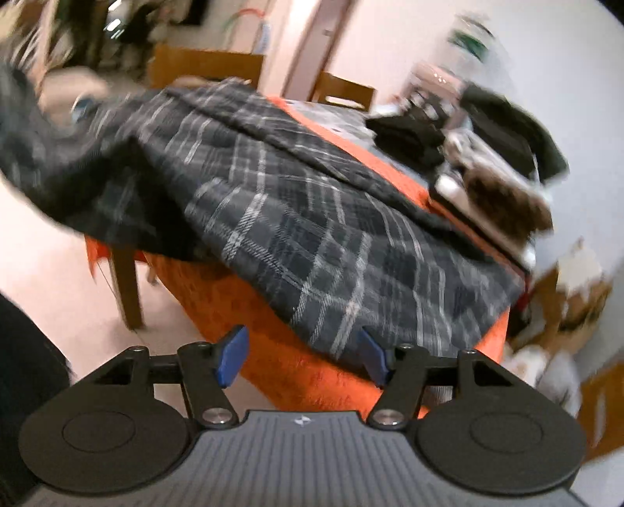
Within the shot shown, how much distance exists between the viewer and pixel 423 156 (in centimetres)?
65.6

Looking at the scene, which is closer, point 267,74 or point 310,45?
point 267,74

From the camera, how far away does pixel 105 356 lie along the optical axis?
2.623 ft

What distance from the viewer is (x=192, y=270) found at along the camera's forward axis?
0.27m

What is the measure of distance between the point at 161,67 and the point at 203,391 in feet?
2.65

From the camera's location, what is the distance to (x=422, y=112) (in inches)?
40.13

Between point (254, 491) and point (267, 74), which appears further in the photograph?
point (267, 74)

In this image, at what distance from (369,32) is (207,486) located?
173.4 cm

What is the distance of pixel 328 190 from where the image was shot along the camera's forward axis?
36.8 centimetres

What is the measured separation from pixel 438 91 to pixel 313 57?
3179mm

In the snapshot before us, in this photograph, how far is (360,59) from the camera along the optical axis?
4.158 feet

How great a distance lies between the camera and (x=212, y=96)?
0.52 meters

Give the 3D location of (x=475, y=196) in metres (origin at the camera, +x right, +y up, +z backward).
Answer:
(0.285, 0.109, -0.419)

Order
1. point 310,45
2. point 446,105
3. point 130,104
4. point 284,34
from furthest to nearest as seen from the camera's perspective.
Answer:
1. point 310,45
2. point 284,34
3. point 446,105
4. point 130,104

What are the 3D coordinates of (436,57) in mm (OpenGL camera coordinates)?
(627, 979, -1034)

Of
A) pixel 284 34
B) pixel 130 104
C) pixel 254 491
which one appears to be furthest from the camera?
pixel 284 34

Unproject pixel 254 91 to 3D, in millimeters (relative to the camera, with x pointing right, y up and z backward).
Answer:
(-127, 426, -628)

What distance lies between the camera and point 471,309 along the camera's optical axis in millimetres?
284

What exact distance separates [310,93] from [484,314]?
163.40 inches

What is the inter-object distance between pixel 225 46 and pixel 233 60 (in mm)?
2854

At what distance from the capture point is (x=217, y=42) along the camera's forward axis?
2.74 m

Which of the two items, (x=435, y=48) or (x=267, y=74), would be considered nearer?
(x=435, y=48)

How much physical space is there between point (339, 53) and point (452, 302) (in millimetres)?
1605
